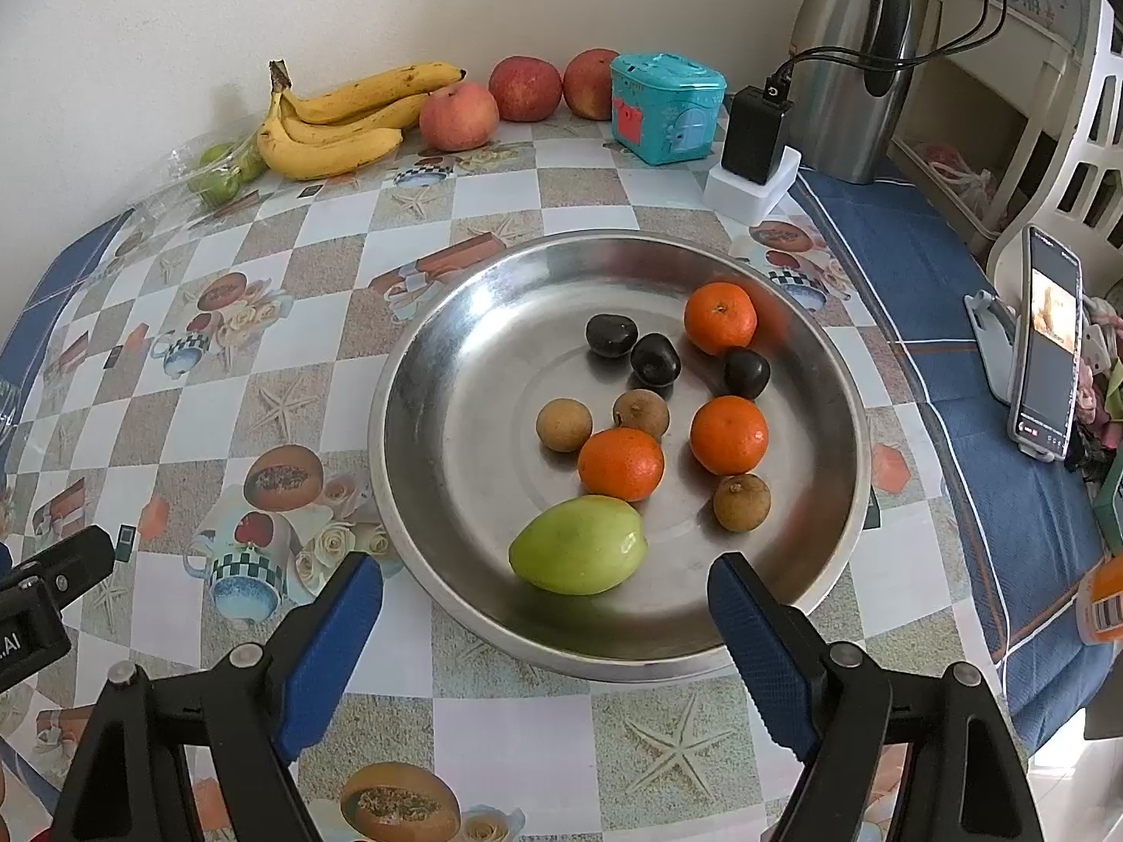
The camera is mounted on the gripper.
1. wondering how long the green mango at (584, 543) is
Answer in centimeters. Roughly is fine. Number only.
5
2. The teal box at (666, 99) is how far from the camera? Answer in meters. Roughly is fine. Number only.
0.29
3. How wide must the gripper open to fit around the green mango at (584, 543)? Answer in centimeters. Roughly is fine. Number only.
4
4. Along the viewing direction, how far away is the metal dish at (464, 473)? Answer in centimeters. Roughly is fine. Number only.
23
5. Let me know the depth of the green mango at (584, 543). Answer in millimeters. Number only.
172
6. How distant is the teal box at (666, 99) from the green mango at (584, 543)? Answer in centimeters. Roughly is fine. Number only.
33
